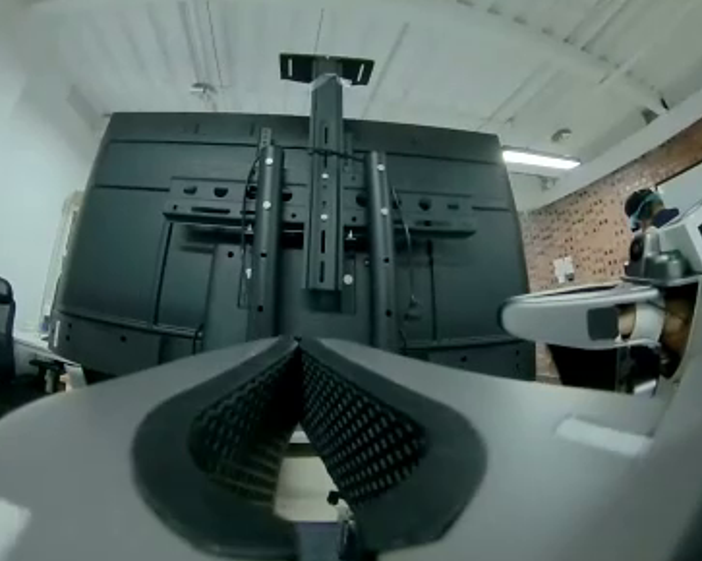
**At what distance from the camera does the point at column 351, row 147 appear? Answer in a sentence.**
Looking through the camera, the point at column 351, row 147 is about 66.7 cm away.

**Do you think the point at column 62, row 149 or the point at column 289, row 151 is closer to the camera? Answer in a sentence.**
Of the point at column 62, row 149 and the point at column 289, row 151, the lower depth value goes to the point at column 289, row 151.

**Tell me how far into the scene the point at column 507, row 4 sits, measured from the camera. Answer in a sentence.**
From the lens, the point at column 507, row 4 is about 125.0 cm away.

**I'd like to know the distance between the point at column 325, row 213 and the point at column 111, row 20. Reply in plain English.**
Straight-line distance, the point at column 325, row 213 to the point at column 111, row 20: 219.4 cm.

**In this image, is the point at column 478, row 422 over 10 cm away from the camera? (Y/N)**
N

